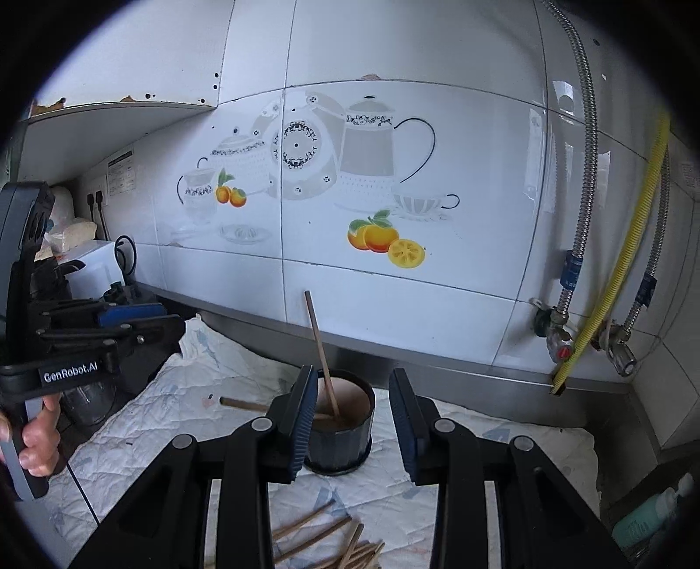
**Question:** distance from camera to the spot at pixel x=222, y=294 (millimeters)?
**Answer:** 460 mm

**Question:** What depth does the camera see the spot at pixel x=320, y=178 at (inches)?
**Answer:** 12.4 in

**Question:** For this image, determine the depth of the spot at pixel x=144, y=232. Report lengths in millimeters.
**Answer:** 466 mm

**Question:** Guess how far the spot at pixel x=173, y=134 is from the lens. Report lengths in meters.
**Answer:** 0.338 m

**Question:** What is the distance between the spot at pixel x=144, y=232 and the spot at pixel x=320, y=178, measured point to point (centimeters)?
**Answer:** 45.9 cm

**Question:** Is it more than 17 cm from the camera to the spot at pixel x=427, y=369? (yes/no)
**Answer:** yes

